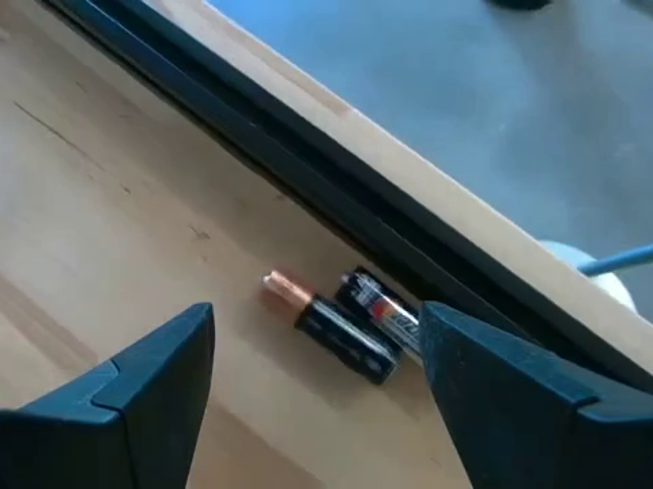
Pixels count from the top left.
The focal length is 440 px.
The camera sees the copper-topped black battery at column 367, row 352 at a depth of 5 in.
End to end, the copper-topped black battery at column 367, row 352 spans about 2 in.
